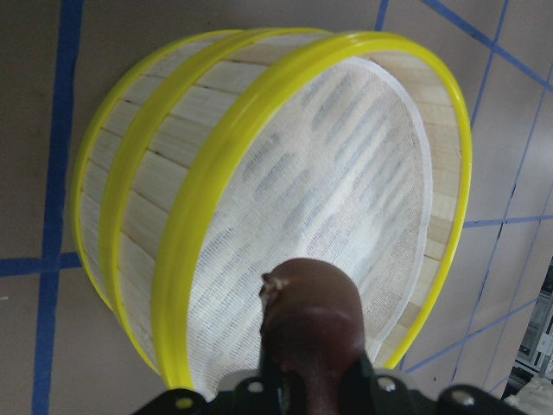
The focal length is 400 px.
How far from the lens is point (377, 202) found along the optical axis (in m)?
0.268

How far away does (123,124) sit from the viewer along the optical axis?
19.3 centimetres

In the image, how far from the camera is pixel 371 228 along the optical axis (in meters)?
0.273

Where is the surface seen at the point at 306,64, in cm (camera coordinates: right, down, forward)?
(1.0, -5.5, 15.4)

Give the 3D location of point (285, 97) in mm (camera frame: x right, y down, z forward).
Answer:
(2, -41, 150)

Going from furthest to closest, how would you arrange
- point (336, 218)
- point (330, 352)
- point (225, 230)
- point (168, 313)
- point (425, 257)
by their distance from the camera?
point (425, 257)
point (336, 218)
point (225, 230)
point (168, 313)
point (330, 352)

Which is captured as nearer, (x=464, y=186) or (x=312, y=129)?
(x=312, y=129)

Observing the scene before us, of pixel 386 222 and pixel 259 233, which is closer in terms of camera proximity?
pixel 259 233

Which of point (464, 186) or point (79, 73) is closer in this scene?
point (79, 73)

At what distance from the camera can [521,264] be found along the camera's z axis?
0.866 m

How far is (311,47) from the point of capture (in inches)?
6.28

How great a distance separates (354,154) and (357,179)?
0.017 meters

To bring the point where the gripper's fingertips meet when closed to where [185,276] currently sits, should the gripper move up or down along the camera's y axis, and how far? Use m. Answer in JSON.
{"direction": "up", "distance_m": 0.033}

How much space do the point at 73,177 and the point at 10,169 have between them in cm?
2.9

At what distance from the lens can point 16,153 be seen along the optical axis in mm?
201

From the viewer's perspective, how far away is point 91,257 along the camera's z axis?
21.4 cm

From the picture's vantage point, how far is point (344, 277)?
0.145 meters

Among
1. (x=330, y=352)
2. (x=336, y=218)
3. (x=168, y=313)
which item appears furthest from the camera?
(x=336, y=218)

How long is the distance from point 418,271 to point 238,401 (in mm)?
216

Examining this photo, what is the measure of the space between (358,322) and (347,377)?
17 mm

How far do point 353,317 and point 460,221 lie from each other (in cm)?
18.0

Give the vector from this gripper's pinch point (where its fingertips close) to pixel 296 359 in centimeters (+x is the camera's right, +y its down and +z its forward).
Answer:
(-0.7, -1.1, -3.5)

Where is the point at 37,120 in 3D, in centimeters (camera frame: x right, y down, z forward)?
(-12.4, -4.4, 20.3)

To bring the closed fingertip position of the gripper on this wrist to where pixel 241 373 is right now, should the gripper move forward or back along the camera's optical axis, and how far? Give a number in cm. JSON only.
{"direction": "back", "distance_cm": 3.8}

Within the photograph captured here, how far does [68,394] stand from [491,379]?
1032 mm

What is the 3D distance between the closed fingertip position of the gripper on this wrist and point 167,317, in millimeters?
58

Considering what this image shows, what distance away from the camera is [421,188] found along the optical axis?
11.18 inches
